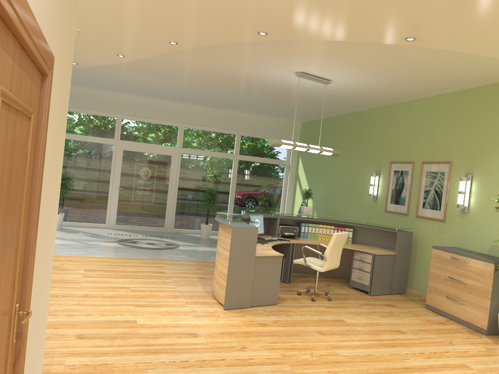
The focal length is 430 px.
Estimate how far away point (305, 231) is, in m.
7.998
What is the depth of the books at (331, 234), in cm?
804.1
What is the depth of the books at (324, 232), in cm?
805.7
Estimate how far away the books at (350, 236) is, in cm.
794.8
